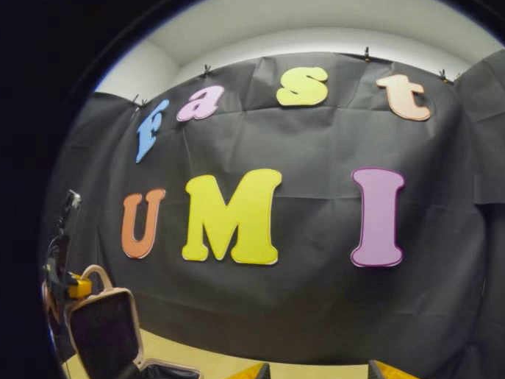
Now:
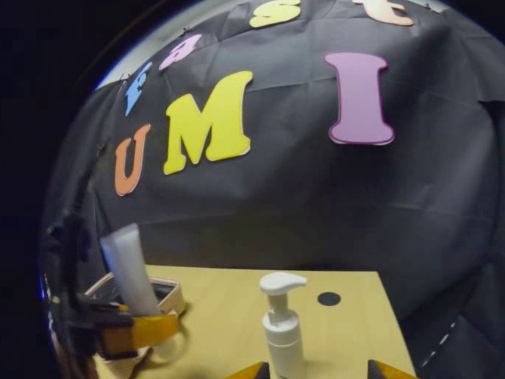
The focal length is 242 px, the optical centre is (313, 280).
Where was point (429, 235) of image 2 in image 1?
[424, 333]
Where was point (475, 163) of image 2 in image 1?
[466, 266]
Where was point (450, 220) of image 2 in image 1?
[442, 319]
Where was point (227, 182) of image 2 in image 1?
[253, 287]
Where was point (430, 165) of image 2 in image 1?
[429, 274]
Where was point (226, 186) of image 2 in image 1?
[251, 290]
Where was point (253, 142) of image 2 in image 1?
[281, 254]
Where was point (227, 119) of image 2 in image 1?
[255, 223]
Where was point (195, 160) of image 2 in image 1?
[218, 256]
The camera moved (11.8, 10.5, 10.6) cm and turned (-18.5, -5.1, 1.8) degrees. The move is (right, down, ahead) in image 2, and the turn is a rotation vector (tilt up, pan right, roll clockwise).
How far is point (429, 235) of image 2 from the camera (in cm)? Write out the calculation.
Same point in image 1: (424, 333)
Lens distortion: too large to triangulate
Estimated depth ≈ 67.9 cm
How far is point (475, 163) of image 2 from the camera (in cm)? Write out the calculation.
Same point in image 1: (466, 266)
Lens distortion: too large to triangulate
Estimated depth ≈ 54.3 cm
